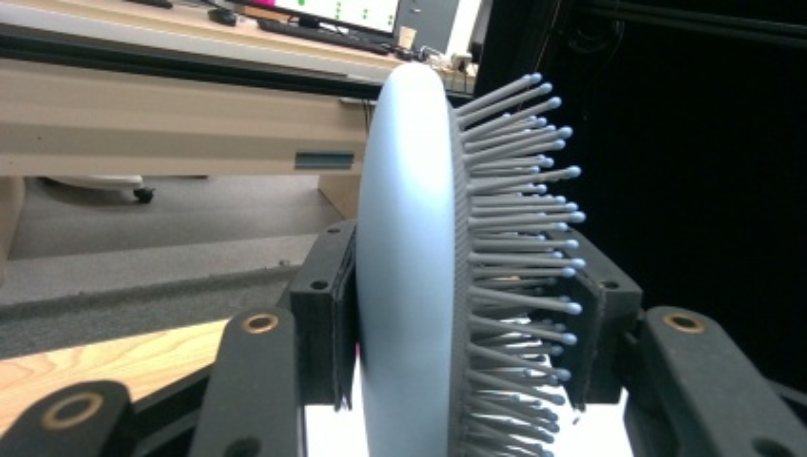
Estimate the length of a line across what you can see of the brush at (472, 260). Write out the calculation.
True span ≈ 4.4 cm
Endpoints: (356, 260), (581, 260)
Apparent span = 581 - 356 = 225 px
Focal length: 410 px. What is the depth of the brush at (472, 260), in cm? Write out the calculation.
Distance from the camera = focal length · true span / apparent span = 410 · 4.4 / 225 = 8.0 cm
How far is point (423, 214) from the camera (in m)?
0.071
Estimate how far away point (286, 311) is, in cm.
7.3
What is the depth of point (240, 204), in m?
1.771
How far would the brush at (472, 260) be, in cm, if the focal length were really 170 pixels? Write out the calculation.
Distance from the camera = focal length · true span / apparent span = 170 · 4.4 / 225 = 3.3 cm
